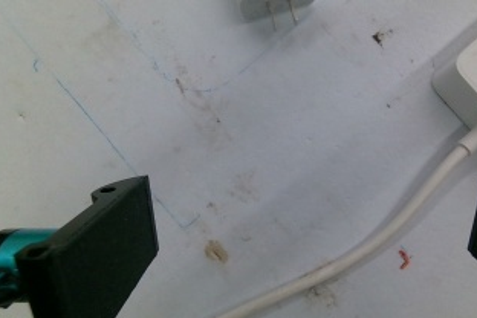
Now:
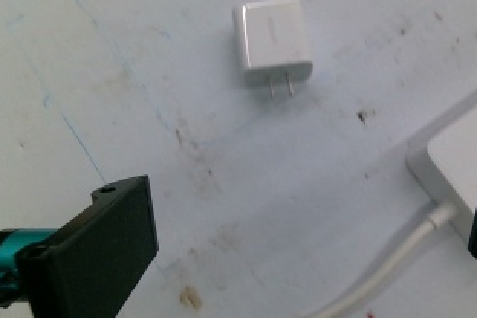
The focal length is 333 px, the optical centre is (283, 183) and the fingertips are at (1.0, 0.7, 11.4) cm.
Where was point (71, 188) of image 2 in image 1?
[79, 154]
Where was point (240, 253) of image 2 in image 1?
[260, 201]
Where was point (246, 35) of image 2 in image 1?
out of view
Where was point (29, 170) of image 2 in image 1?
[34, 140]
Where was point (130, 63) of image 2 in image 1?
[116, 10]
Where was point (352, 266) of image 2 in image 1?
[380, 203]
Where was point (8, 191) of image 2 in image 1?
[18, 165]
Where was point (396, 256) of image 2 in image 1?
[427, 188]
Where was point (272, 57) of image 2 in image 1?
out of view
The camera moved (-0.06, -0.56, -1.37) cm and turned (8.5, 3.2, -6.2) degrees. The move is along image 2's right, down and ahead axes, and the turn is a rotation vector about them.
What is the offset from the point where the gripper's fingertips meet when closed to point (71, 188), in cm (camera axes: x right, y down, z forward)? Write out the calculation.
Same point in image 1: (79, 154)
Lens distortion: small
Without the rotation = (79, 154) rotated by (-8.5, -3.2, 6.2) degrees = (56, 180)
Shift in x = 56 − 71 = -15 px
Pixels from centre = 56 − 283 = -227 px
Depth = (focal length × move right − pixels from centre × move ahead) / shift = (333 × (-0.06) − (-227) × (-1.37)) / (-15) = (-19.98 − 310.99) / (-15) = -330.97 / (-15) = 22.1 cm
Right of the camera = (x − centre x) × depth / focal length = (71 − 283) × 22.1 / 333 = -14.1 cm
Down from the camera = (y − centre y) × depth / focal length = (188 − 183) × 22.1 / 333 = 0.3 cm
From the fingertips = (right, down, depth) − fingertips = (-14.1, 0.3, 22.1) − (1.0, 0.7, 11.4) = (-15.1, -0.4, 10.7) cm
If I closed now, would that point be between the fingertips? no
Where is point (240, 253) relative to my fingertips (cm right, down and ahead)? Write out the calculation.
Same point in image 1: (260, 201)
Lens distortion: small
Without the rotation = (260, 201) rotated by (-8.5, -3.2, 6.2) degrees = (236, 248)
Shift in y = 248 − 253 = -5 px, too small to triangulate
Depth ≈ 21.2 cm
Right of the camera = (x − centre x) × depth / focal length = (240 − 283) × 21.2 / 333 = -2.7 cm
Down from the camera = (y − centre y) × depth / focal length = (253 − 183) × 21.2 / 333 = 4.5 cm
From the fingertips = (right, down, depth) − fingertips = (-2.7, 4.5, 21.2) − (1.0, 0.7, 11.4) = (-3.7, 3.8, 9.8) cm
If I closed now, would that point be between the fingertips? no
